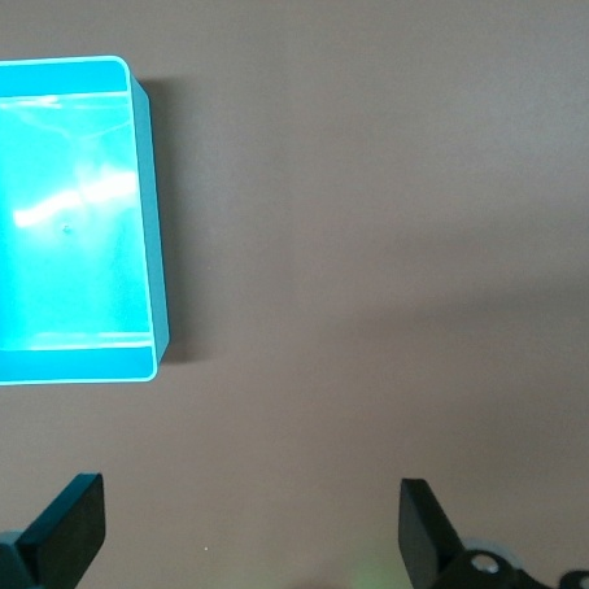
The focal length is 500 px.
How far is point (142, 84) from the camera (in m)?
0.565
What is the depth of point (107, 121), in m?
0.575
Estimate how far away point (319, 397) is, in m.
0.643
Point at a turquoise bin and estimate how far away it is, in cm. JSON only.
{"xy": [25, 156], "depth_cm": 58.4}
